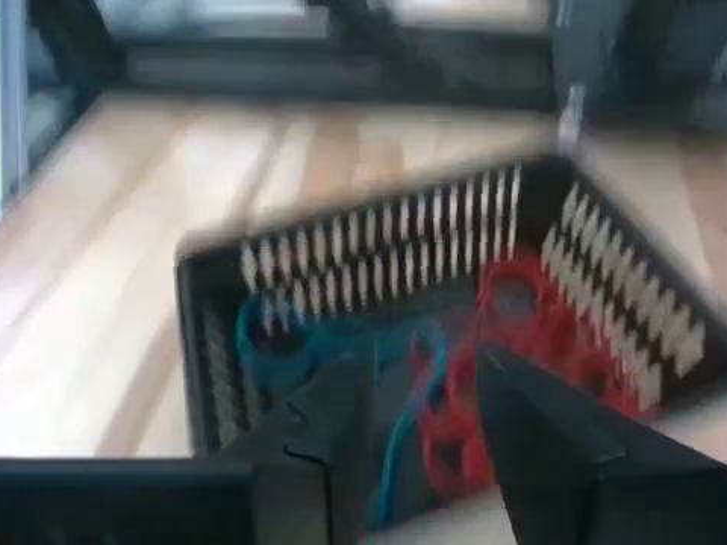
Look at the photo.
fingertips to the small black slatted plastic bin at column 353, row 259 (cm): 10
